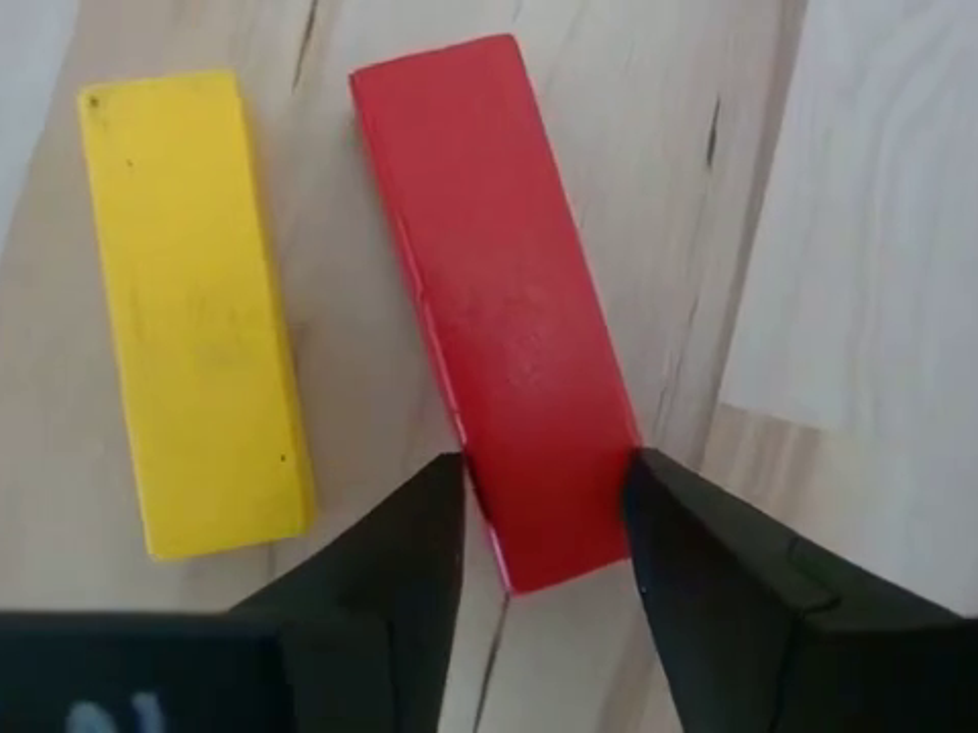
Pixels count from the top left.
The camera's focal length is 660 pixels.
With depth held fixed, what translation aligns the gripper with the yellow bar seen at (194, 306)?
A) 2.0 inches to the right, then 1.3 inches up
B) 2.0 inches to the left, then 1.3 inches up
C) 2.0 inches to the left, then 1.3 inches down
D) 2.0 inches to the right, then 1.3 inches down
B
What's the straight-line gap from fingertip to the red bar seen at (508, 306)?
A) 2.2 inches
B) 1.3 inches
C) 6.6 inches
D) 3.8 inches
B
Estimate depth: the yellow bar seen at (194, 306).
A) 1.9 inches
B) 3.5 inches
B
